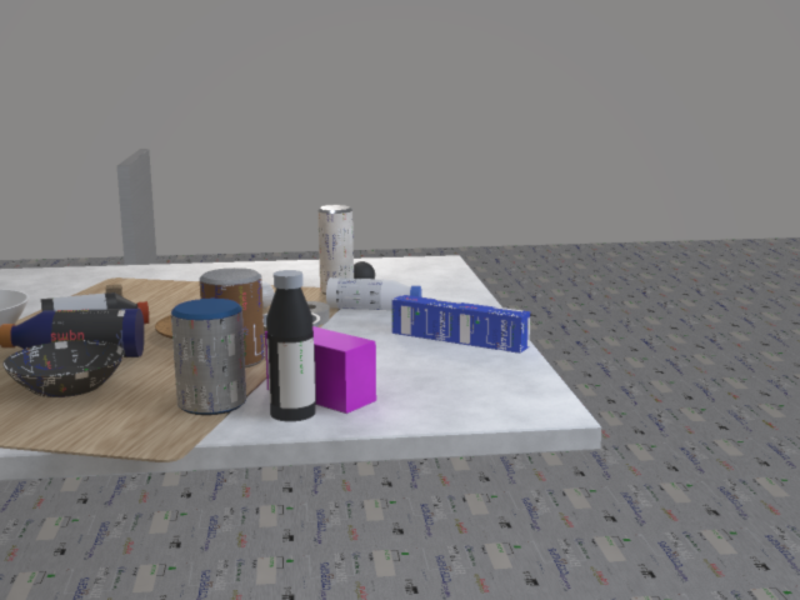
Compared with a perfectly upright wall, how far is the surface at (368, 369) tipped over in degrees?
0 degrees

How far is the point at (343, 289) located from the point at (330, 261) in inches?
4 in

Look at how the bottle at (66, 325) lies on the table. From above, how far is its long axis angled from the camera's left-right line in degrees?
4 degrees

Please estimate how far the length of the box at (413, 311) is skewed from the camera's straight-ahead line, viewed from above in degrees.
61 degrees

